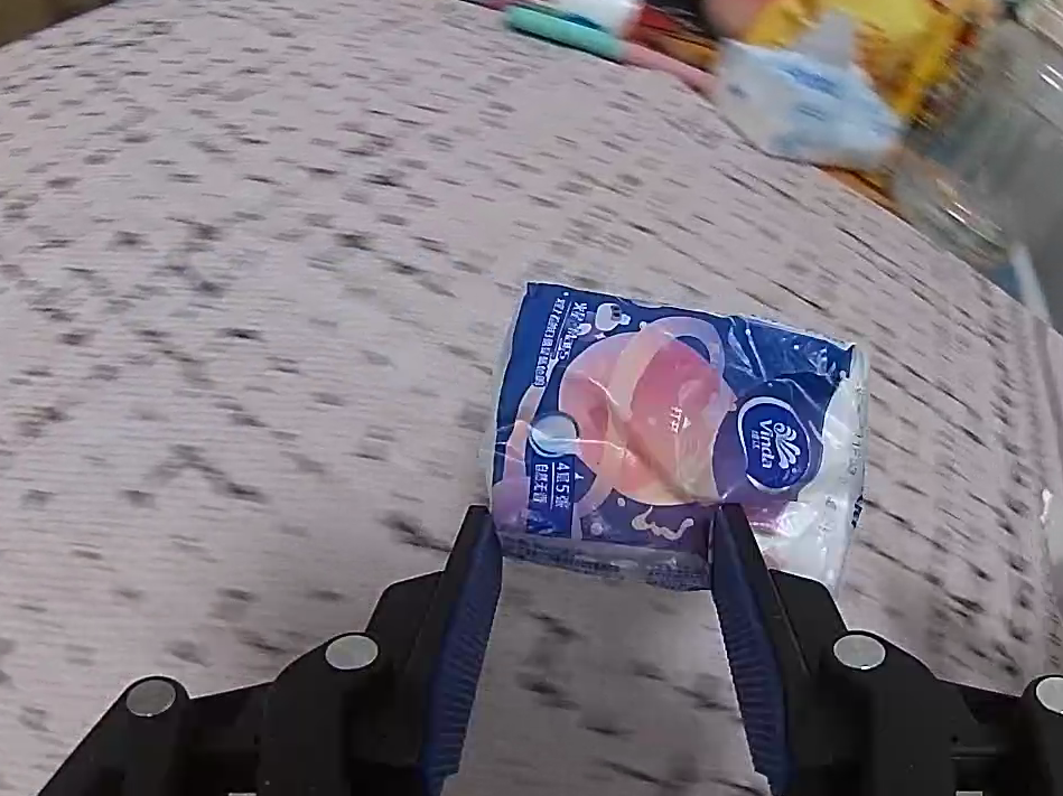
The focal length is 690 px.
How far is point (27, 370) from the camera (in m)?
0.159
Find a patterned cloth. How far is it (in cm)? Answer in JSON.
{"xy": [100, 368], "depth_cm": 17.2}
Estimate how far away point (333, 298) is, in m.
0.229
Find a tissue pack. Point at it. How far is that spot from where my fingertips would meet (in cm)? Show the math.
Where the fingertips would meet: at (598, 531), depth ≈ 13.1 cm
Tissue pack: at (635, 414), depth ≈ 12.2 cm
Forward = object depth − fingertip depth = 12.2 − 13.1 = -0.9 cm
Right of the fingertips ≈ 0.7 cm
Down from the fingertips ≈ -2.4 cm
Straight-line distance = √(forward² + right² + down²) = √((-0.9)² + 0.7² + (-2.4)²) = 2.7 cm
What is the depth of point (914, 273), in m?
0.424
